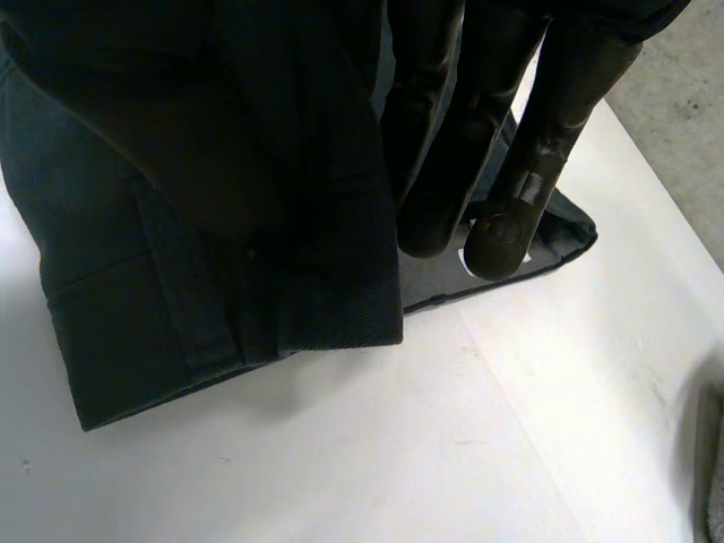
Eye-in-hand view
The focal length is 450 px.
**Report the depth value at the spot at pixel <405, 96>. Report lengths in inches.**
It's about 4.9 in away.

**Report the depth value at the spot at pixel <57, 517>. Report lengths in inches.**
It's about 4.4 in away.

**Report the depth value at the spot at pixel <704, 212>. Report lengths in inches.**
It's about 23.2 in away.

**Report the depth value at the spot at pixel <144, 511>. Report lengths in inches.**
It's about 4.8 in away.

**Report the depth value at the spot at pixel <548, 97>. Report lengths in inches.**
It's about 4.3 in away.

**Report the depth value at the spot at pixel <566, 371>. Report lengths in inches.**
It's about 10.6 in away.

